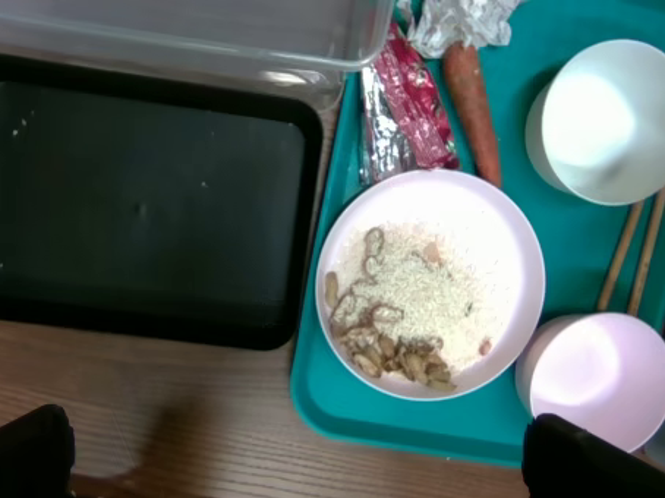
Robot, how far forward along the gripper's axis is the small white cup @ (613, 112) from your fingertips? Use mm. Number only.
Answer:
326
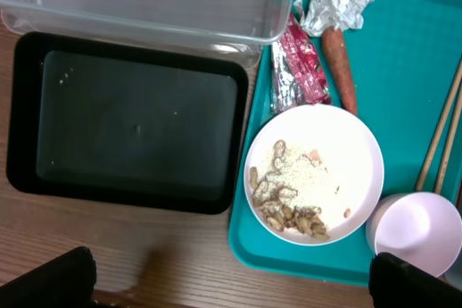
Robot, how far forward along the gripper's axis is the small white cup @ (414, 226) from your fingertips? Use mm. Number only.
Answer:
255
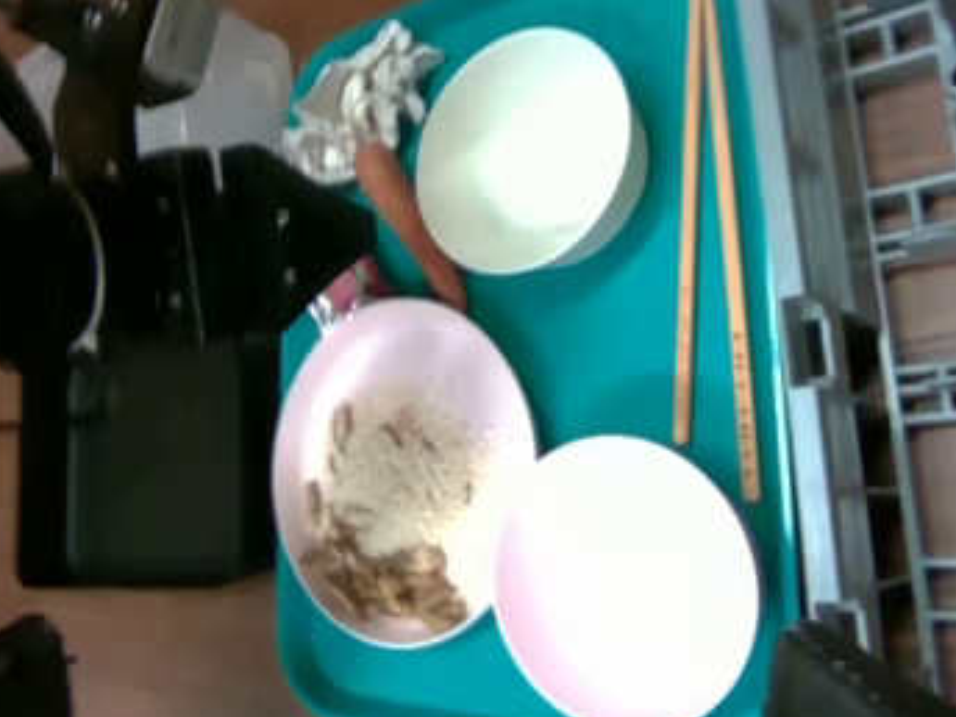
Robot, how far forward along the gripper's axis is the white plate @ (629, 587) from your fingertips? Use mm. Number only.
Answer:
248
